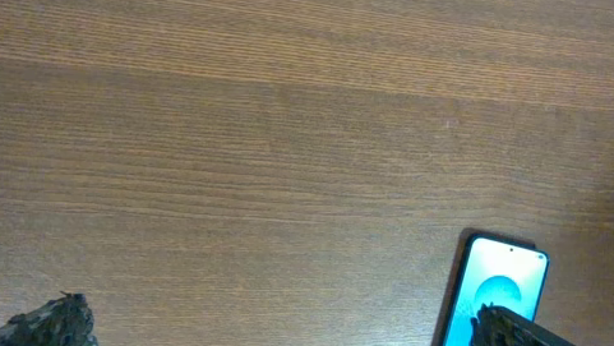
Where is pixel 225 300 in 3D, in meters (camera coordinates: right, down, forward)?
(-0.062, 0.097, 0.310)

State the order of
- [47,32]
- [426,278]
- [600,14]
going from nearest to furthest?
[47,32], [426,278], [600,14]

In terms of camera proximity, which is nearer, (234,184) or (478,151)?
(234,184)

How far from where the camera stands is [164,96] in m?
0.298

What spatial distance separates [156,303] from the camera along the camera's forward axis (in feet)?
0.983

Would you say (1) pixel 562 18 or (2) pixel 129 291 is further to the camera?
(1) pixel 562 18

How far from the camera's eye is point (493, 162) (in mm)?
356

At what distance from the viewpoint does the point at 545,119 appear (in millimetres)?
366

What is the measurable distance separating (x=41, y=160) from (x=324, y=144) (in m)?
0.204

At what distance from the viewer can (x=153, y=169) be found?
0.297 m

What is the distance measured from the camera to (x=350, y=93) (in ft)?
1.076

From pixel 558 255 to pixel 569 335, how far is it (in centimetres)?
7.4

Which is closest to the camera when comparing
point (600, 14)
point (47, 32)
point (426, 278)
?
point (47, 32)

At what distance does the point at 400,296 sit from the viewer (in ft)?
1.119

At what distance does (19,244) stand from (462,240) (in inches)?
13.35

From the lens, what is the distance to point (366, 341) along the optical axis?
1.101 feet

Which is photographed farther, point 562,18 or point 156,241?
point 562,18

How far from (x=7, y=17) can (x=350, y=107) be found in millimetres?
251

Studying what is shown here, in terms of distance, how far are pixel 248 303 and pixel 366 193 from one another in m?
0.126

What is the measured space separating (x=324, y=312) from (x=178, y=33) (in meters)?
0.239

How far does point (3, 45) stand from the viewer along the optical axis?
27.4 centimetres

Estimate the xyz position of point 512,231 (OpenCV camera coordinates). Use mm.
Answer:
(176, 51, 362)

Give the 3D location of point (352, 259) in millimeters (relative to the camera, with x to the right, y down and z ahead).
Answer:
(36, 69, 332)
